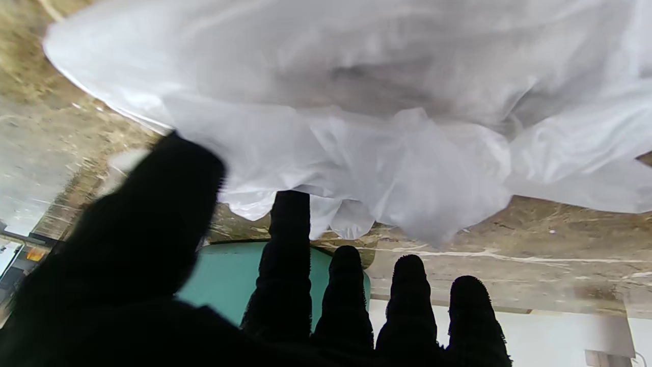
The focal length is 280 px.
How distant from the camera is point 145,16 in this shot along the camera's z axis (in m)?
0.075

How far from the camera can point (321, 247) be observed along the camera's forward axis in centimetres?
28.1

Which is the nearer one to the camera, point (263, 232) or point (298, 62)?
point (298, 62)

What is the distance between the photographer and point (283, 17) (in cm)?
7.1

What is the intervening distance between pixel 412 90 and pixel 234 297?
25.4cm

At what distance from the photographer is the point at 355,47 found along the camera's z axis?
7.8cm

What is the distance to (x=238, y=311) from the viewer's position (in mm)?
255

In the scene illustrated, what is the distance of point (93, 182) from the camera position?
0.772ft

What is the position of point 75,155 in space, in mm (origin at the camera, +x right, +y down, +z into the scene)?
(-175, -22, 189)

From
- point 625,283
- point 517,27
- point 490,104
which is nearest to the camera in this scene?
point 517,27

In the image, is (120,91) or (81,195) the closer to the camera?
(120,91)

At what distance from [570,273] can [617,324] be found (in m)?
0.269

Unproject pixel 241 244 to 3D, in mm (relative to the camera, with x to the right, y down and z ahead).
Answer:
(-98, 63, 310)

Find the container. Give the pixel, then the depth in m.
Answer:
(229, 276), 0.288 m

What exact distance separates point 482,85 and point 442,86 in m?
0.011

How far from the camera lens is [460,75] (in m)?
0.079

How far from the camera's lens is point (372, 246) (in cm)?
24.5

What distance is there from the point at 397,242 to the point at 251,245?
156 mm
